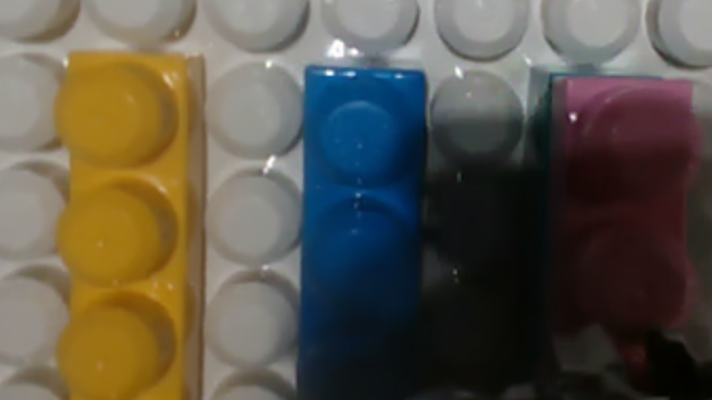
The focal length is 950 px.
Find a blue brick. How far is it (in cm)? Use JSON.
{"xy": [363, 102], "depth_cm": 24.3}
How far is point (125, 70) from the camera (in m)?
0.247
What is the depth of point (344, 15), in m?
0.266
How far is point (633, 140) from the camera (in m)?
0.235
